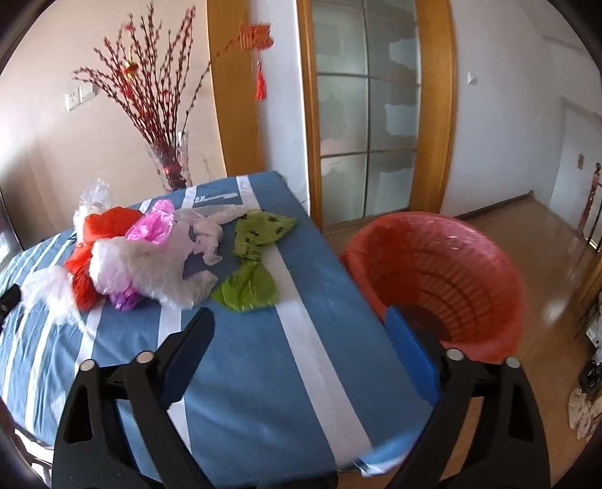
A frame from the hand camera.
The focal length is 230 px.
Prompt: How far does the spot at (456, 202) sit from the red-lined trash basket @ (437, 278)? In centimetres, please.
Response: About 152.5 cm.

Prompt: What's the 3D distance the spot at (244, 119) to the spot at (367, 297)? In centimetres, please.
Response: I get 83.3 cm.

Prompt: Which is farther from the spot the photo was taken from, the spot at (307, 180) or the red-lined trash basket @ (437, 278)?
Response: That's the spot at (307, 180).

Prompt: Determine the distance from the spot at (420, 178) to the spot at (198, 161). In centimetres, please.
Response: 147.8 cm or so.

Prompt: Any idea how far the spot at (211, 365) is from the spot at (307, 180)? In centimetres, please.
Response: Straight line: 97.4 cm.

